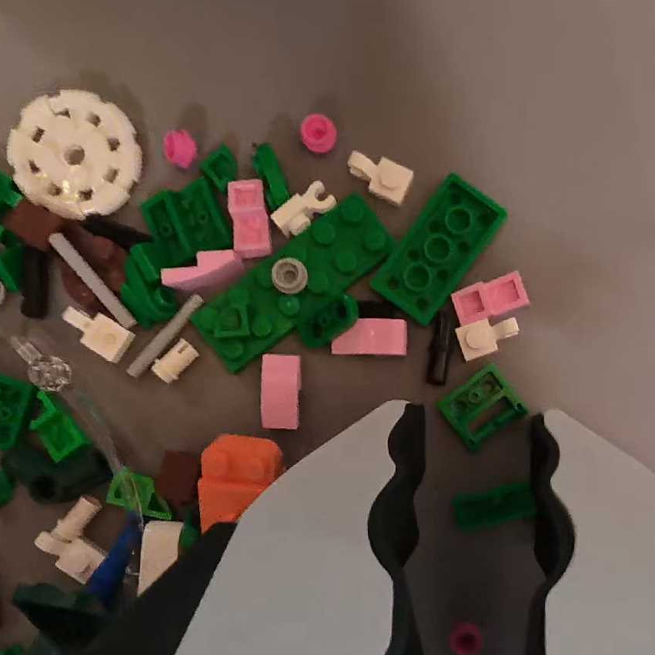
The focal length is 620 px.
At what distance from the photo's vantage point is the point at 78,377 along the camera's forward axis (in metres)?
0.161

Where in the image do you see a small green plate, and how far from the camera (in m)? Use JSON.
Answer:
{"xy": [492, 503], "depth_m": 0.132}

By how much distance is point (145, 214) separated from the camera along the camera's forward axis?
6.39 inches

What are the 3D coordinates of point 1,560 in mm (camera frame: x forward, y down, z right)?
(156, 56, -73)

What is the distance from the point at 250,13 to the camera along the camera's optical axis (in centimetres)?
17.0

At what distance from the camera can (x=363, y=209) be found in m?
0.151

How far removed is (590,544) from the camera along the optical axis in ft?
0.258

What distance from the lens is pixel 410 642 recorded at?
0.069 m

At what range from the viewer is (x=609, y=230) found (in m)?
0.143

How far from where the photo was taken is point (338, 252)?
15.0 centimetres

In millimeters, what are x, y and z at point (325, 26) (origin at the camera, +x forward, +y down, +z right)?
(166, -67, 3)
